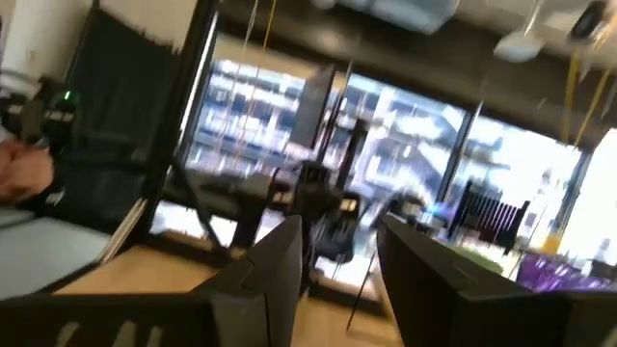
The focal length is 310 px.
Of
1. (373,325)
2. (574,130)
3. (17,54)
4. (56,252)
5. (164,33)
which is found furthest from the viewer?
(574,130)

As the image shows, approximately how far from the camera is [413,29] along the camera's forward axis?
3.66 meters

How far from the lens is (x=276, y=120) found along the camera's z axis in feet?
13.07

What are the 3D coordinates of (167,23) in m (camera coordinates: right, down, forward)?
(-1.448, -1.487, 3.043)

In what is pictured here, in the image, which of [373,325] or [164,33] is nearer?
[373,325]

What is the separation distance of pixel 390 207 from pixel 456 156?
1118 millimetres

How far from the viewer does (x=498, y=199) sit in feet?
7.94

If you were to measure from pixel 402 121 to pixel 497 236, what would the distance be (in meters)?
1.93

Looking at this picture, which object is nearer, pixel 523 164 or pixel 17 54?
pixel 17 54

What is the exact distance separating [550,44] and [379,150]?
7.571 feet

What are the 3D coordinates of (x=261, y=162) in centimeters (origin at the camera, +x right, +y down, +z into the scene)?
(-67.7, -15.6, 403.5)

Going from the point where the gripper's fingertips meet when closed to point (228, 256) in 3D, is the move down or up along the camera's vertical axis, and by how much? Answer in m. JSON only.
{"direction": "down", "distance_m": 0.179}

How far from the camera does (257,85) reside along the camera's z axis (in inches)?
155.21

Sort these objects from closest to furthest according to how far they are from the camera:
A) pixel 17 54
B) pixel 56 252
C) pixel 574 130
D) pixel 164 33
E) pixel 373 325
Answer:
pixel 56 252 → pixel 373 325 → pixel 17 54 → pixel 164 33 → pixel 574 130

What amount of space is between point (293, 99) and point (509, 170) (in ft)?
9.51

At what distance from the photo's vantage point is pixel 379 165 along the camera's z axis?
4.03 metres

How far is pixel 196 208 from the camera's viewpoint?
2.401 ft

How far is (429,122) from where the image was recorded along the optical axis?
3.97 metres

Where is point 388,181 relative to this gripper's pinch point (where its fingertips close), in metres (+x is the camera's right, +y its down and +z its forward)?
(0.961, 0.075, 3.939)

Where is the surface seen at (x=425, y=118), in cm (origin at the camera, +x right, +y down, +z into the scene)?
(142.2, -72.0, 396.7)

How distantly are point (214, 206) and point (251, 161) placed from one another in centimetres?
301.2

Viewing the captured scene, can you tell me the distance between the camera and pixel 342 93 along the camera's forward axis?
393.3 centimetres

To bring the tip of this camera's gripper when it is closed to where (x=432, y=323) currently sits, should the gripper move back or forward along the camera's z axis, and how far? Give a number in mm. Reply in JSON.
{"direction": "back", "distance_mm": 42}

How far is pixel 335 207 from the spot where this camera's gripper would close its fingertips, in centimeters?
47.4

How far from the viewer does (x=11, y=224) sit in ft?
2.14

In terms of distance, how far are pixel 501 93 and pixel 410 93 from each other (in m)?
1.09

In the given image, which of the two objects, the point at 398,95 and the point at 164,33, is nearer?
the point at 164,33
